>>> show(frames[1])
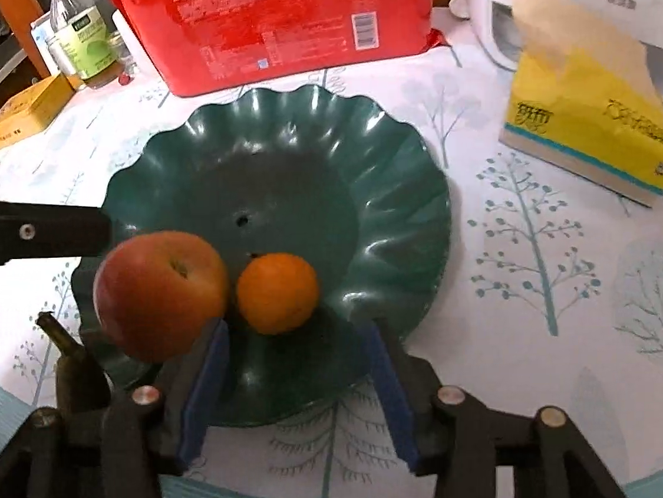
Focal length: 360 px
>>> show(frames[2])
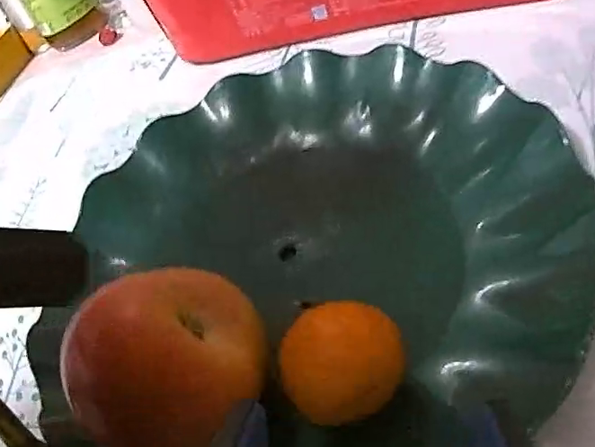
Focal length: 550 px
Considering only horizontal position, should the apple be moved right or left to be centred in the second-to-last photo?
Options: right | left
right
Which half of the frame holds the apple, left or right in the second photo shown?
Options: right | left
left
